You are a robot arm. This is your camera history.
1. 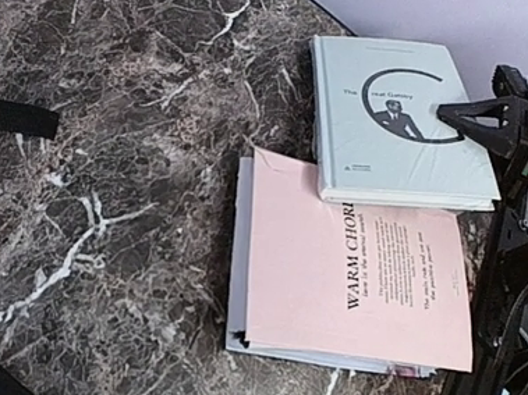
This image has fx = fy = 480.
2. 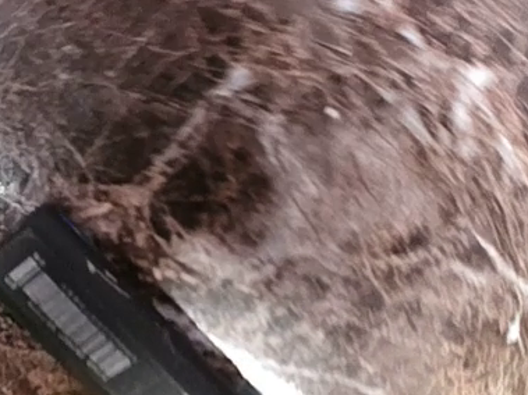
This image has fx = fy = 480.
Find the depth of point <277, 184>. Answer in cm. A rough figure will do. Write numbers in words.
Eleven centimetres
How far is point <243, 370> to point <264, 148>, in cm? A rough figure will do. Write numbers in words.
Six centimetres
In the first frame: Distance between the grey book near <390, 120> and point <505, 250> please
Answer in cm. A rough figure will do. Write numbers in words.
Twenty-three centimetres
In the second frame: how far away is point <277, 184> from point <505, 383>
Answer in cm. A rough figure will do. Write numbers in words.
Twelve centimetres
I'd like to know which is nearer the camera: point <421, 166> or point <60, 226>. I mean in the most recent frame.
Point <60, 226>
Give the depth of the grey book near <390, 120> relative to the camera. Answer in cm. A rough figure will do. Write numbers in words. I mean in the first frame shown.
Forty-one centimetres
